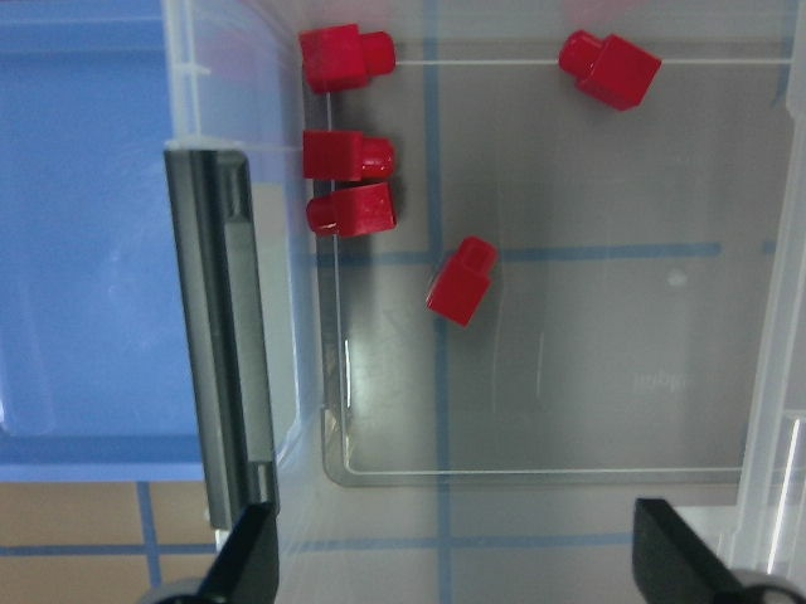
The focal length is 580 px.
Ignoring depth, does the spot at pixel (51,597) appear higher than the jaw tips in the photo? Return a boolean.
false
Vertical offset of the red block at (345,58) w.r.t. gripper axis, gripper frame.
18.4cm up
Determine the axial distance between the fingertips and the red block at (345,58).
~21.6cm
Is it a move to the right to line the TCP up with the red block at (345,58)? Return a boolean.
false
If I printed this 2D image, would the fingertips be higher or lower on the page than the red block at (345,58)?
lower
